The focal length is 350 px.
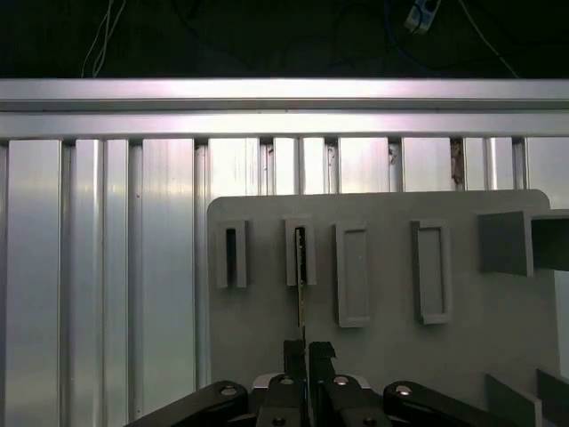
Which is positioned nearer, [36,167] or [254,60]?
[36,167]

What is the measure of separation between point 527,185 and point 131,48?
1.132m

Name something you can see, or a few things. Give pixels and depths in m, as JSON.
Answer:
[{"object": "grey fixture plate", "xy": [392, 356], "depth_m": 0.205}, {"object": "ribbed aluminium table", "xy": [107, 266], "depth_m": 0.209}]

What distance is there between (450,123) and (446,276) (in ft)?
0.316

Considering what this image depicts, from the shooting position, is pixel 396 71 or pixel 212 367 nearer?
pixel 212 367

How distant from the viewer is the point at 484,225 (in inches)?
8.04

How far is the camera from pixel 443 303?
197 millimetres

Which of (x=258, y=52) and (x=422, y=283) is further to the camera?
(x=258, y=52)

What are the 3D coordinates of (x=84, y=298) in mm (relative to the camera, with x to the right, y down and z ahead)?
(-118, 47, 208)

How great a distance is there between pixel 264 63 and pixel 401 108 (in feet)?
3.041

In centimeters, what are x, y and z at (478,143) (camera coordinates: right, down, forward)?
(12.3, -4.7, 22.0)

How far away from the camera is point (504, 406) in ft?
0.622

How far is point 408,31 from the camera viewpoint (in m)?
1.072

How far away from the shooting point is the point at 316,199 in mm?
207

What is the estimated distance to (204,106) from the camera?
21.9 cm

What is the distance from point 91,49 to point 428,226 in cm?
118.2

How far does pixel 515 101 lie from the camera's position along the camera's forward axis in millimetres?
223

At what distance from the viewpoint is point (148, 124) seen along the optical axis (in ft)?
0.703
